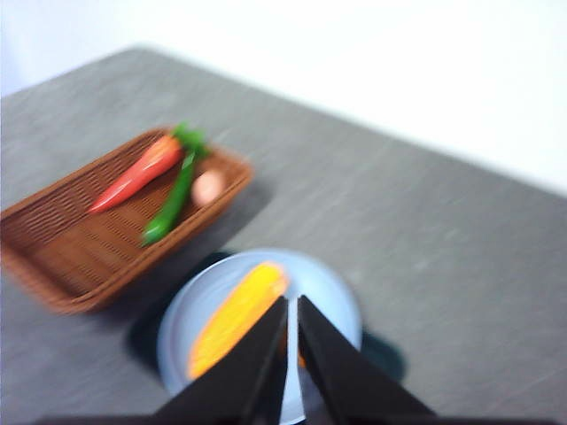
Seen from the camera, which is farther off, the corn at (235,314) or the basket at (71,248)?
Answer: Probably the basket.
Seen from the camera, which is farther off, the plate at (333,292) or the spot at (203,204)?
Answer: Probably the spot at (203,204).
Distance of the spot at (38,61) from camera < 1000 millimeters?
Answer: Nope
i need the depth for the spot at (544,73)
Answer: 57.6 centimeters or so.
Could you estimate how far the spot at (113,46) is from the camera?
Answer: It's about 102.5 centimeters away.
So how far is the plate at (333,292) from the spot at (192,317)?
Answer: Roughly 15.9 centimeters in a straight line.
